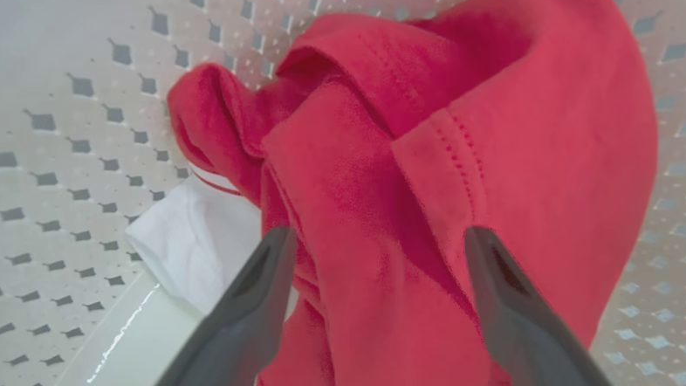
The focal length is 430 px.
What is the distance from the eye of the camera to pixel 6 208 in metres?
0.150

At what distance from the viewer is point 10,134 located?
13.3 cm

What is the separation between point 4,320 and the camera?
7.07 inches

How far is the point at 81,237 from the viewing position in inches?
7.15

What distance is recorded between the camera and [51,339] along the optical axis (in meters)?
0.202

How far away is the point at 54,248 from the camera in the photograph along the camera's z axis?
0.580 feet

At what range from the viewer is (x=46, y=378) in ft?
0.684
